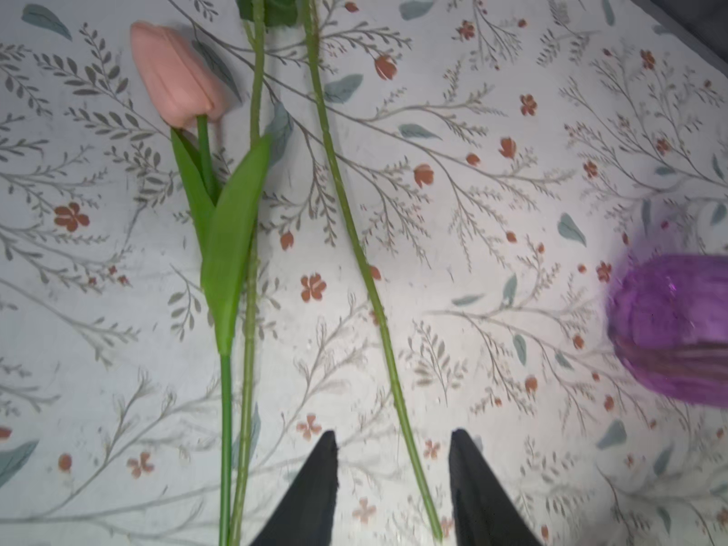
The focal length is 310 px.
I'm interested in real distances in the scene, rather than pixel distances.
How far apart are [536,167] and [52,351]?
320mm

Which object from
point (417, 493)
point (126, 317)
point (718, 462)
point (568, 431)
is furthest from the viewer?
point (718, 462)

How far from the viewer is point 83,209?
6.98 inches

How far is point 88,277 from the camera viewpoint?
17.6cm

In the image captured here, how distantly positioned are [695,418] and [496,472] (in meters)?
0.21

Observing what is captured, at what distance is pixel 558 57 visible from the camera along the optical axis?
0.24 m

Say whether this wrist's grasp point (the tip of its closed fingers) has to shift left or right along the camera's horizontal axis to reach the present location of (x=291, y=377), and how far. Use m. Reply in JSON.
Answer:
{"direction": "left", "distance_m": 0.051}

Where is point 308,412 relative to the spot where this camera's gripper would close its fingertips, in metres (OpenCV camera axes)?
(-0.041, 0.028, 0.097)

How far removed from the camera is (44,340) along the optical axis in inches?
6.74

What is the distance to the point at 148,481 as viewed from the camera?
0.575 feet

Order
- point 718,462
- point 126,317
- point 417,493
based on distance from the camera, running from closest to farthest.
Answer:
point 126,317
point 417,493
point 718,462

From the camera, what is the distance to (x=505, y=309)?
8.60 inches

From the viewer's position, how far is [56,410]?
17.1 centimetres

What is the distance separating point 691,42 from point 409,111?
1.049 ft

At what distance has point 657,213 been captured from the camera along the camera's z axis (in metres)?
0.25

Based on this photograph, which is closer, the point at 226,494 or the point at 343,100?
the point at 226,494

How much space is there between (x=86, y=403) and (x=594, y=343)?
0.33 meters

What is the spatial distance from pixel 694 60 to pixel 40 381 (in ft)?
1.81

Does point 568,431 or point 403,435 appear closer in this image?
point 403,435

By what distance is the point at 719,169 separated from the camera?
10.52 inches

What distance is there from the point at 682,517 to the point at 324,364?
1.098 feet

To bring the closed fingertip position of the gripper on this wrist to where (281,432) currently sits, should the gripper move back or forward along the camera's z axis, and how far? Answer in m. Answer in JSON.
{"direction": "forward", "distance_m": 0.094}

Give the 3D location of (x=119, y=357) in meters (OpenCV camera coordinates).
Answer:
(-0.128, 0.042, 0.176)

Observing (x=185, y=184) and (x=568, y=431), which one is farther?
(x=568, y=431)

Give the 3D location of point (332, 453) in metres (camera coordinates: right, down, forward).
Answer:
(-0.008, 0.047, 0.086)

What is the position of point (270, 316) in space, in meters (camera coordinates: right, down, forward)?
(-0.055, 0.024, 0.190)

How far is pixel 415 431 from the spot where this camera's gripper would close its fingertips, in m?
0.12
